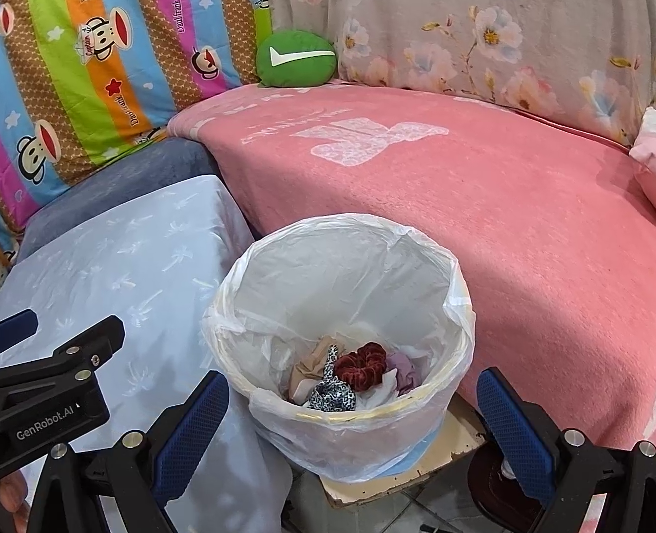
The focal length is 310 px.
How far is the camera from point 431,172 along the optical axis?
0.401 meters

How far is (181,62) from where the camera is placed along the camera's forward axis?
2.936 feet

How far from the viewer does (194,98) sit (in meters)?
1.032

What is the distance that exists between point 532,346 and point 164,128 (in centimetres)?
134.0

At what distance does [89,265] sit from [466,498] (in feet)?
3.467

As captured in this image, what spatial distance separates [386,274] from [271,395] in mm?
224

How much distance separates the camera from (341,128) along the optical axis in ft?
1.891

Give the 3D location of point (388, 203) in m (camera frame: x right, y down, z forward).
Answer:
(0.070, -0.075, 0.355)

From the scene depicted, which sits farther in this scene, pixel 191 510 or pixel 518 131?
pixel 518 131

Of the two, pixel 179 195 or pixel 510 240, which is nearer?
pixel 510 240

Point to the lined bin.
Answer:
(346,304)

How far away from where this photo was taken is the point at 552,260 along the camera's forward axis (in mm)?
250

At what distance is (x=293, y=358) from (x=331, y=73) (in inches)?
47.25

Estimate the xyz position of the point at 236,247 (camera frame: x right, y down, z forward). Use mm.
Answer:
(-149, -33, 485)

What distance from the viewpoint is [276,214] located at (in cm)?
58.1

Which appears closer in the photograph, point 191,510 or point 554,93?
point 191,510

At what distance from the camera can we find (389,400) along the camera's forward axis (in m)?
0.370

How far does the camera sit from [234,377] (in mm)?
218
